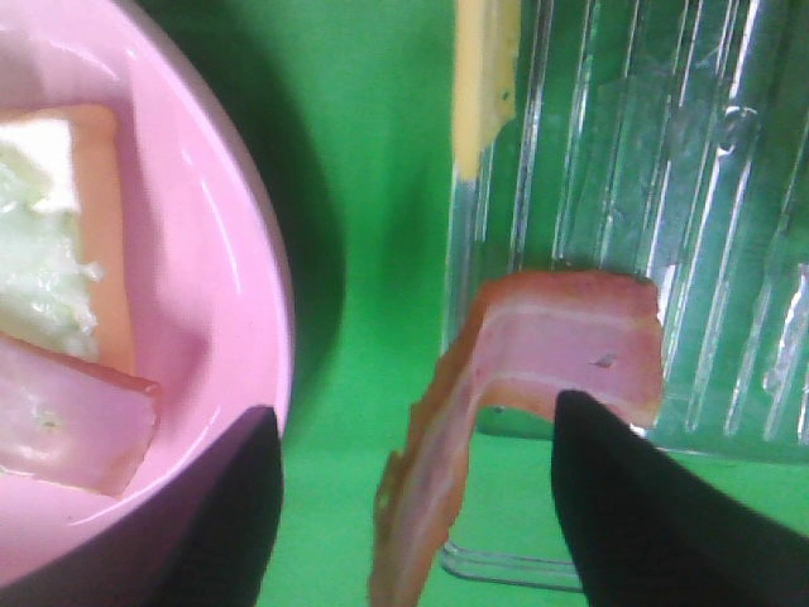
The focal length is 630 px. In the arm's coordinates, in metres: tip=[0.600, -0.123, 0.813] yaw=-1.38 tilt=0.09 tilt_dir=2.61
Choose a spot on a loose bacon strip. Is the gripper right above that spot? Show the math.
Loose bacon strip: at (568, 342)
Going straight down, the gripper lands at: (404, 444)
Error right in the picture ~ 0.044 m
Error up in the picture ~ -0.010 m, after correcting for the viewing angle (in raw pixels, the point is above the landing spot)
Picture right, in the arm's axes = (cos(yaw), sin(yaw)) = (cos(-1.38), sin(-1.38)) = (0.190, -0.982)
Picture up, in the arm's axes = (-sin(yaw), cos(yaw)) = (0.982, 0.190)
Move = error right * picture right + error up * picture up = 0.044 * (0.190, -0.982) + (-0.010) * (0.982, 0.190) = (-0.001, -0.045) m
New position = tip + move = (0.600, -0.123) + (-0.001, -0.045) = (0.599, -0.168) m
Length of the move = sqrt((-0.001)**2 + (-0.045)**2) = 0.045 m
Lined up (within 0.02 m)? 0.045 >= 0.02, so no
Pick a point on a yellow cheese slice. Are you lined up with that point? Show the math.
Yellow cheese slice: at (487, 77)
Going straight down, the gripper lands at: (404, 444)
Error right in the picture ~ 0.010 m
Error up in the picture ~ 0.067 m
Picture right, in the arm's axes = (cos(yaw), sin(yaw)) = (cos(-1.38), sin(-1.38)) = (0.190, -0.982)
Picture up, in the arm's axes = (-sin(yaw), cos(yaw)) = (0.982, 0.190)
Move = error right * picture right + error up * picture up = 0.010 * (0.190, -0.982) + 0.067 * (0.982, 0.190) = (0.068, 0.003) m
New position = tip + move = (0.600, -0.123) + (0.068, 0.003) = (0.668, -0.120) m
Length of the move = sqrt(0.068**2 + 0.003**2) = 0.068 m
Lined up (within 0.02 m)? 0.068 >= 0.02, so no
